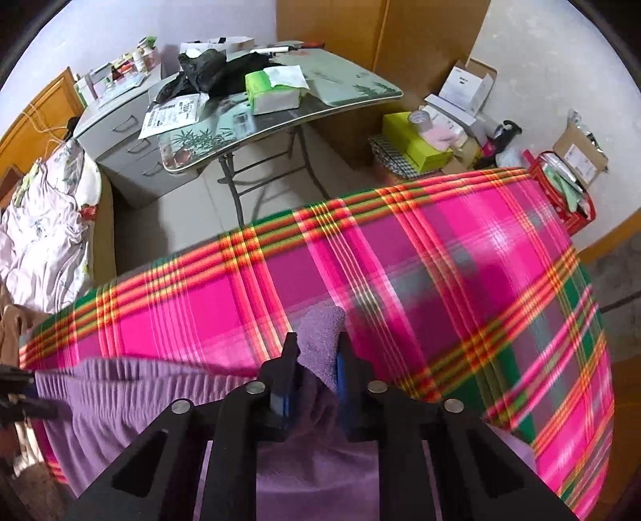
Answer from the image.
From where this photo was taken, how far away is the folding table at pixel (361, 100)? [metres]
Approximately 0.449 m.

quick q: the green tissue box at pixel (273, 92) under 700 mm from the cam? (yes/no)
Yes.

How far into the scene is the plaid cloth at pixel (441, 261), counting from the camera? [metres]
Approximately 0.184 m.

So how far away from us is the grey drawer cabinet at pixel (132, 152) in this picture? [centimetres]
Approximately 70.0 cm.

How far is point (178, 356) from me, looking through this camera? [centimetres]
Approximately 14.7 cm.

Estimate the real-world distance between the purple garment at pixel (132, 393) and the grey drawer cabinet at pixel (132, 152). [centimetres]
Approximately 103.6 cm.

